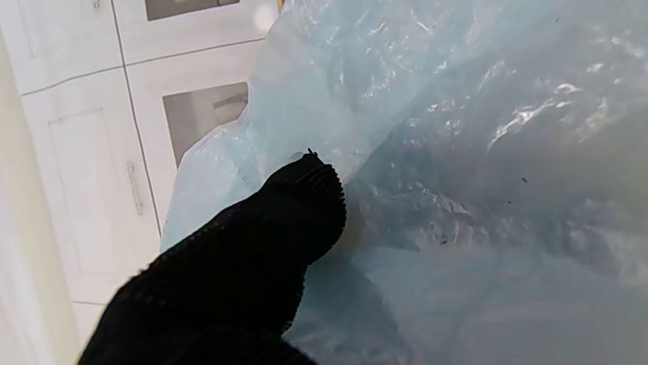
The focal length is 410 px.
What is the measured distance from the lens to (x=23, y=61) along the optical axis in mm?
605

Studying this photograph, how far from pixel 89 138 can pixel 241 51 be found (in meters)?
0.239

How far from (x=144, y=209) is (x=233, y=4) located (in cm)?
27.5

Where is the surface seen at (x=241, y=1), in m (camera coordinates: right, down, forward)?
(-0.090, -0.202, 0.483)

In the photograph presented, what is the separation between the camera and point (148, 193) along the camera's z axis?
1.795 feet

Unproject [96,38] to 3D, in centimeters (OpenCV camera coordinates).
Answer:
(-27.5, -17.5, 54.9)

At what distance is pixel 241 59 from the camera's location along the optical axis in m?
0.485

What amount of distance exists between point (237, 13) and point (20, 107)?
35.6cm

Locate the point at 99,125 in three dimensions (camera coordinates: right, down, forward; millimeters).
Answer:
(-277, -70, 557)

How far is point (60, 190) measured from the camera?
60.2 centimetres

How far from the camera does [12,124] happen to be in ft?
2.068

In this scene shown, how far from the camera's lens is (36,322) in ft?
2.174

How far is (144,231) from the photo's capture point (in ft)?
1.840

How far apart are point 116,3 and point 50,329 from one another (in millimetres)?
475

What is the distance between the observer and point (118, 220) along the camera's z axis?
0.572 meters

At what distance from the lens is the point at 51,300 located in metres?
0.644
